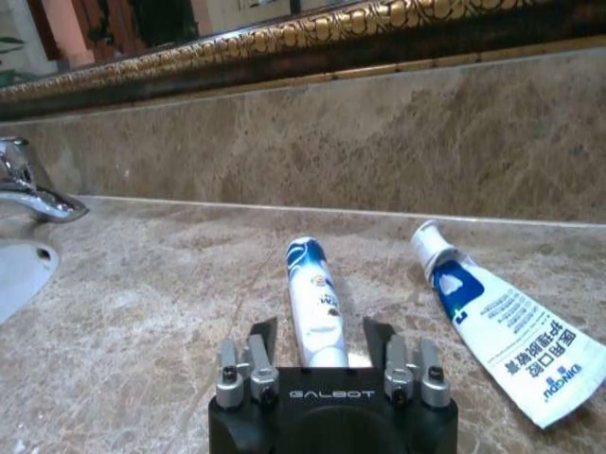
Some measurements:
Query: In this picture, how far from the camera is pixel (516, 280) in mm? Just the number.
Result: 264
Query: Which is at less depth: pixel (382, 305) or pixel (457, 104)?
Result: pixel (382, 305)
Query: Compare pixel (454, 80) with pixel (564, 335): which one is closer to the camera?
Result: pixel (564, 335)
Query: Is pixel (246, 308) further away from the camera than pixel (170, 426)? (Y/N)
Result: Y.
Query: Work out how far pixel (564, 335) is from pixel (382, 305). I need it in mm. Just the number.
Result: 123
